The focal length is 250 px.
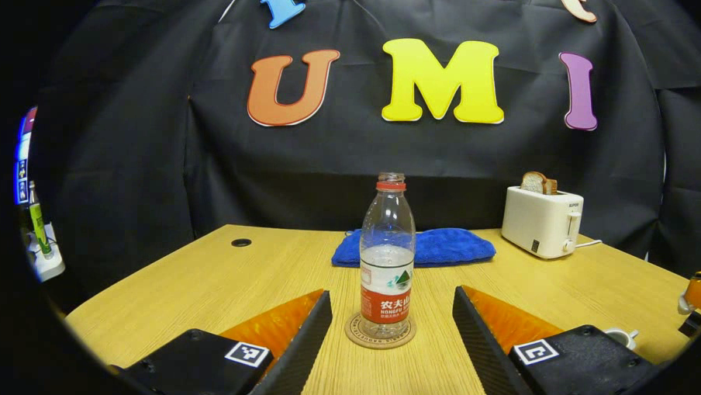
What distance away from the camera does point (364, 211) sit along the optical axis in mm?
671

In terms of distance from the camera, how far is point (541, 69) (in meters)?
0.465

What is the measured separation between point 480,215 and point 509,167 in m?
0.177

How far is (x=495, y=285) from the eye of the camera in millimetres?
347

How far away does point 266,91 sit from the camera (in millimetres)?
679

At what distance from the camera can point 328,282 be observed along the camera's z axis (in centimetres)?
40.7

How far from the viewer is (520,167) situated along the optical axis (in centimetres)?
55.0

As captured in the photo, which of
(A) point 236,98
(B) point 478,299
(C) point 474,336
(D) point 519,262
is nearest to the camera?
(C) point 474,336

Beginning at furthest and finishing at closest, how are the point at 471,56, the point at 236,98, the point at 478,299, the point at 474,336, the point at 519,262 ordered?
1. the point at 236,98
2. the point at 471,56
3. the point at 519,262
4. the point at 478,299
5. the point at 474,336

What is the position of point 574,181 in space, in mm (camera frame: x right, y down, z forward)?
(659, -49, 502)

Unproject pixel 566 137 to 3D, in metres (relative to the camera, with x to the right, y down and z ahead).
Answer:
(0.611, -0.196, 0.482)

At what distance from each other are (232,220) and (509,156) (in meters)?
0.889

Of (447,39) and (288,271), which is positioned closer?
(288,271)

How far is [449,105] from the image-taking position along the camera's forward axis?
0.577 meters

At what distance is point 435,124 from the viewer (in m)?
0.594

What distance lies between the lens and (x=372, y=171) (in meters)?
0.641

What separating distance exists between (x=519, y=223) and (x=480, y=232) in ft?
0.458

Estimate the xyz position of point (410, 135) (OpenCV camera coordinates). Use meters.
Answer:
(0.155, -0.186, 0.613)

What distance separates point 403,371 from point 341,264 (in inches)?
11.31

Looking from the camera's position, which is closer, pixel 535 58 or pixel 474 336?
pixel 474 336

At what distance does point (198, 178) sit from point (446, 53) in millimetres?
915

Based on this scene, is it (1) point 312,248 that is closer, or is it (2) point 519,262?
(2) point 519,262

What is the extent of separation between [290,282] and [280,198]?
36.7cm
